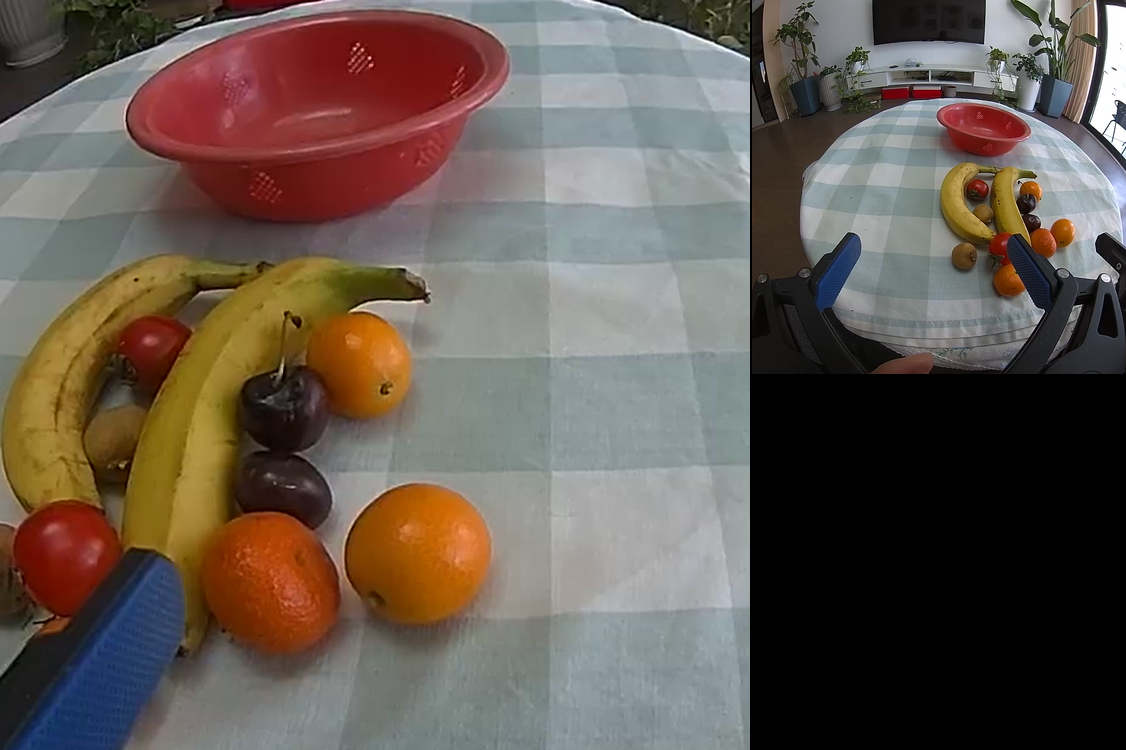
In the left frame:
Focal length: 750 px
Q1. So how far is the red bowl located at (x=316, y=115) from the bench located at (x=727, y=351)?
A. 68.0 cm
B. 44.2 cm
C. 28.8 cm
D. 104.4 cm
A1. C.

Q2. Between the orange located at (x=419, y=550) and the dark cherries located at (x=282, y=411), which is at greater depth?
A. the orange
B. the dark cherries
A2. B.

Q3. ok so the spot at (x=68, y=197) and the bench located at (x=727, y=351), which one is further away from the camera in this shot
A. the spot at (x=68, y=197)
B. the bench located at (x=727, y=351)
A3. A.

Q4. Can you estimate how far the spot at (x=336, y=473) is from the orange located at (x=419, y=550)?
A. 4.7 cm
B. 9.4 cm
C. 6.6 cm
A4. C.

Q5. Which is more close to camera, the spot at (x=446, y=577) or the red bowl located at (x=316, y=115)?
A. the red bowl located at (x=316, y=115)
B. the spot at (x=446, y=577)
A5. B.

Q6. Range to the spot at (x=289, y=131)?
A. 238.3 cm
B. 134.6 cm
C. 42.9 cm
D. 76.0 cm
A6. C.

Q7. What's the 3D distance the dark cherries located at (x=282, y=411) to the spot at (x=71, y=716)?
A. 15.8 cm
B. 9.8 cm
A7. A.

